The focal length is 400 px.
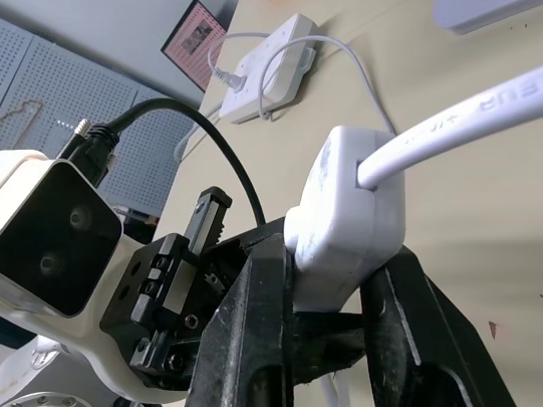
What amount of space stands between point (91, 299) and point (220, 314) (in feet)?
0.340

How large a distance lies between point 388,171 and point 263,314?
3.2cm

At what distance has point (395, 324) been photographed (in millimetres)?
65

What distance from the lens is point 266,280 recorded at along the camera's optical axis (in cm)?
7.3

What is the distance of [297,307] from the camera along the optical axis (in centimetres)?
9.3

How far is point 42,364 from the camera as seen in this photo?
0.676 feet

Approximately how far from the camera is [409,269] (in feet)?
0.247

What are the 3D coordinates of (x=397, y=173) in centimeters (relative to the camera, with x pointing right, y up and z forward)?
(2.1, 0.5, 6.6)

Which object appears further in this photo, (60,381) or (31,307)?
(60,381)

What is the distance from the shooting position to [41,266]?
128 millimetres

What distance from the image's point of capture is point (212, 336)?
0.214 ft

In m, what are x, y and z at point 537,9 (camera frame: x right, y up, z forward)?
(0.159, 0.116, 0.232)

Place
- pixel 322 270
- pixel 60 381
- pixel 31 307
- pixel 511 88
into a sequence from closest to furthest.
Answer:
pixel 511 88 → pixel 322 270 → pixel 31 307 → pixel 60 381

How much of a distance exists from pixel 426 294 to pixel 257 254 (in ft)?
0.108

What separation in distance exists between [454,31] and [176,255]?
25.2 cm

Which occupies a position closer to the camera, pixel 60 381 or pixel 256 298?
pixel 256 298

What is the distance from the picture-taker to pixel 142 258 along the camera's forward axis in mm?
162

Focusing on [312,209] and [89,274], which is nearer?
[312,209]

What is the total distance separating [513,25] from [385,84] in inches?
3.90

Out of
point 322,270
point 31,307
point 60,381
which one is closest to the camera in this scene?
point 322,270

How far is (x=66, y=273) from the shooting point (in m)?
0.136

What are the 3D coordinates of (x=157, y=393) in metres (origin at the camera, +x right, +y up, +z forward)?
(-0.046, -0.077, 0.160)
